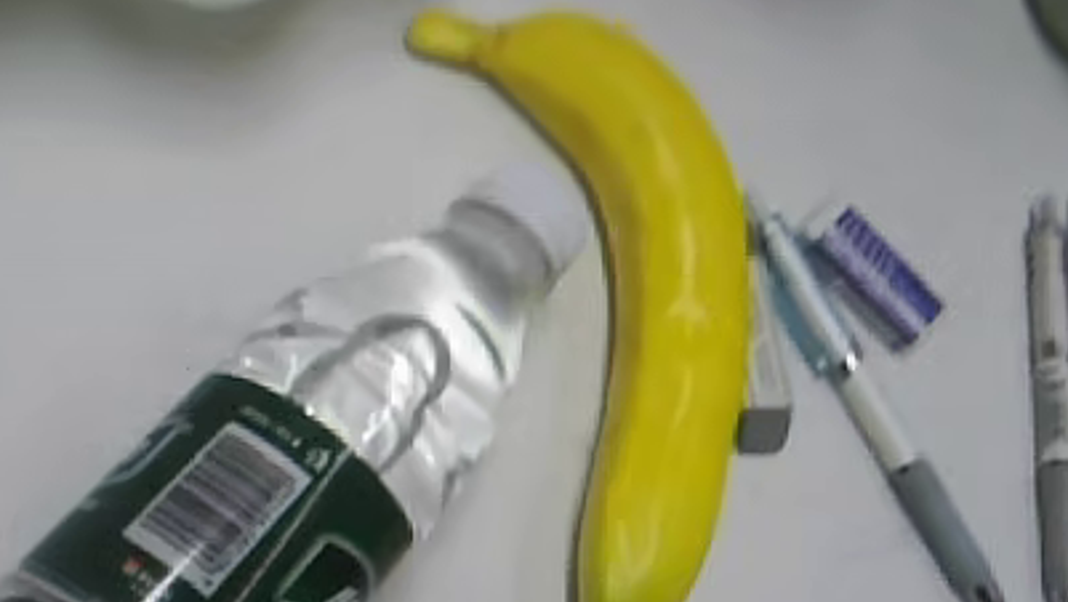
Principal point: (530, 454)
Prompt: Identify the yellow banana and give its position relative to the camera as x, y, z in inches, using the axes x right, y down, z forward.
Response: (0.7, -3.9, 14.4)

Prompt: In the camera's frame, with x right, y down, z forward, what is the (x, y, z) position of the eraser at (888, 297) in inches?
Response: (4.3, -1.8, 15.7)

